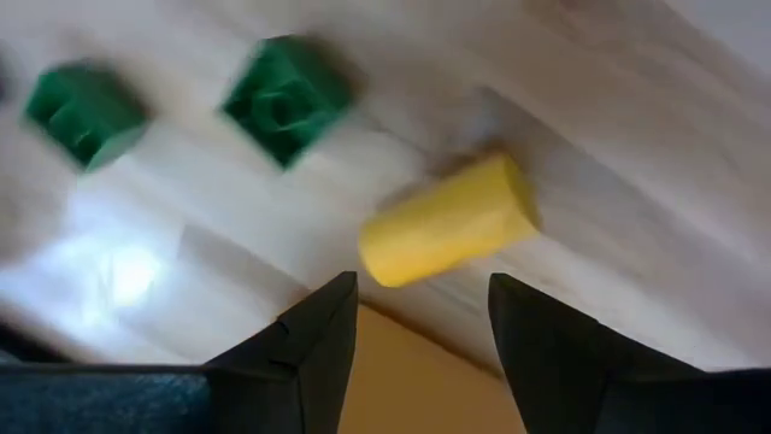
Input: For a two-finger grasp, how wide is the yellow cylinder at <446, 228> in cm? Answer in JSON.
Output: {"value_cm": 2.8}
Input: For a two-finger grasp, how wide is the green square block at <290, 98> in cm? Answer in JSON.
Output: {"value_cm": 3.7}
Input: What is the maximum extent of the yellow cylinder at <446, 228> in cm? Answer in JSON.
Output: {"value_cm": 6.5}
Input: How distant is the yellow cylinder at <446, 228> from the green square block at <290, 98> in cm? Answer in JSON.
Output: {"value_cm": 6.8}
